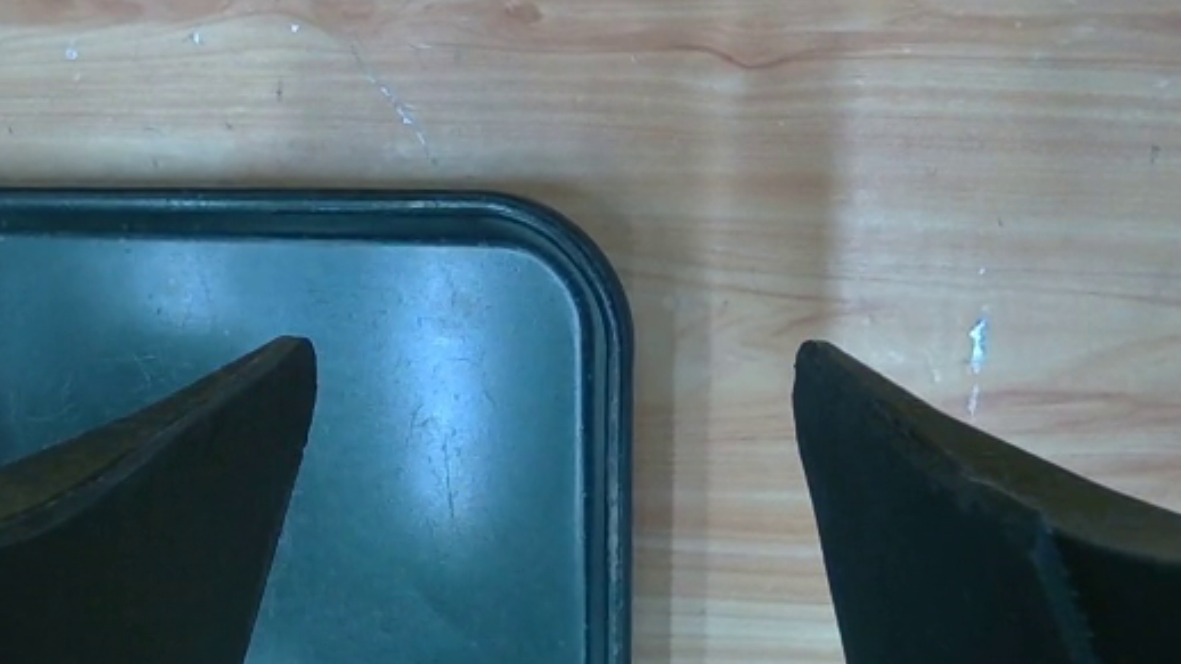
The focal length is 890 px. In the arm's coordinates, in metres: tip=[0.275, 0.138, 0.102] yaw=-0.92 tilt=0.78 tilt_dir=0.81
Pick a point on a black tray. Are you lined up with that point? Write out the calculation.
Black tray: at (441, 651)
Spot straight below the gripper: (603, 302)
Gap right in the image ≈ -0.050 m
Gap up in the image ≈ -0.108 m
Image right, in the arm's axes = (cos(yaw), sin(yaw)) = (cos(-0.92), sin(-0.92)) = (0.606, -0.796)
Image up, in the arm's axes = (-sin(yaw), cos(yaw)) = (0.796, 0.606)
Move = gap right * image right + gap up * image up = -0.050 * (0.606, -0.796) + (-0.108) * (0.796, 0.606) = (-0.116, -0.026) m
Target = tip + move = (0.275, 0.138) + (-0.116, -0.026) = (0.159, 0.112) m
Distance to move = sqrt((-0.116)^2 + (-0.026)^2) = 0.119 m
Lined up (within 0.02 m)? 0.119 >= 0.02, so no
